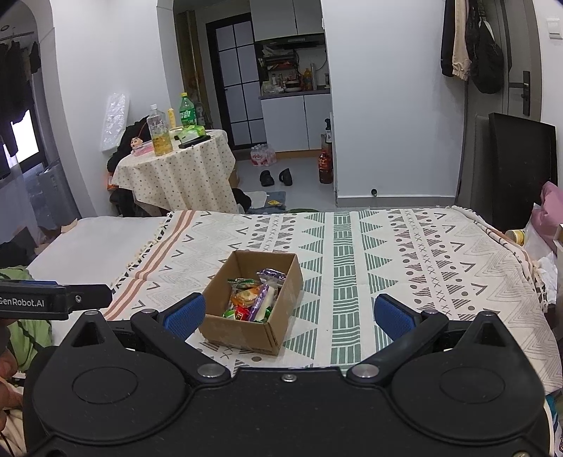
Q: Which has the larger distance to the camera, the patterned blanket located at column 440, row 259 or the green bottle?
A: It would be the green bottle.
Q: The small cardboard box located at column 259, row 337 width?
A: Approximately 17.4cm.
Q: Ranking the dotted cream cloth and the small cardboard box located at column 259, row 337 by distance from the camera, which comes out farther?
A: The farther one is the dotted cream cloth.
